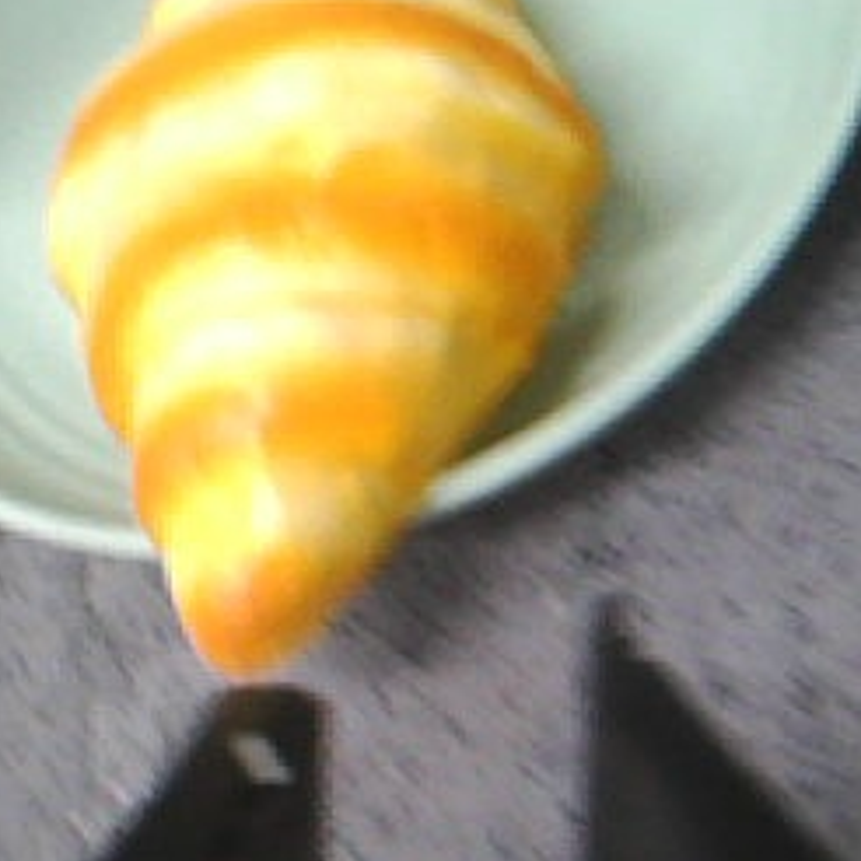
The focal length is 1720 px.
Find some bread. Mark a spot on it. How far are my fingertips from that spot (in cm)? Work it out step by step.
Where the fingertips would meet: at (453, 807), depth ≈ 11.7 cm
Bread: at (323, 197), depth ≈ 22.4 cm
Forward = object depth - fingertip depth = 22.4 - 11.7 = 10.7 cm
Right of the fingertips ≈ -1.4 cm
Down from the fingertips ≈ -5.0 cm
Straight-line distance = sqrt(forward^2 + right^2 + down^2) = sqrt(10.7^2 + (-1.4)^2 + (-5.0)^2) = 11.9 cm
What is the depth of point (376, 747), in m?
0.25
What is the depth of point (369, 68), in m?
0.23
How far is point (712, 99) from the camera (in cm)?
27.8
